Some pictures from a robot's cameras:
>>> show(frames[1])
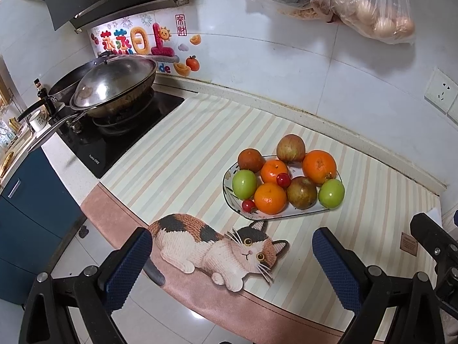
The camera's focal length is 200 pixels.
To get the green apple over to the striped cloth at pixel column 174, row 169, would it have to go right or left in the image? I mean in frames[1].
left

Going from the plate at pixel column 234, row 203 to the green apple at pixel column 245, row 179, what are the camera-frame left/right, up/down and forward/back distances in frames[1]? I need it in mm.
right: 22 mm; up: 49 mm; back: 11 mm

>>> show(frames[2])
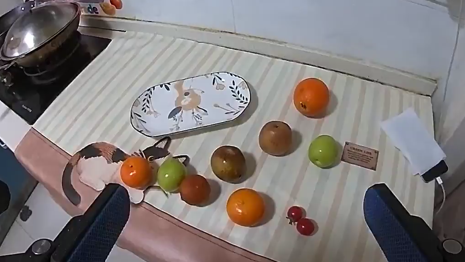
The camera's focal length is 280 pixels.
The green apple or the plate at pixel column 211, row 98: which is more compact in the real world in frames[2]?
the green apple

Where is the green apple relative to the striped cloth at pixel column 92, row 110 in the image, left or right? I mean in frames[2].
right

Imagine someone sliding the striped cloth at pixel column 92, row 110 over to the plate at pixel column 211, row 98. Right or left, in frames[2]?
right

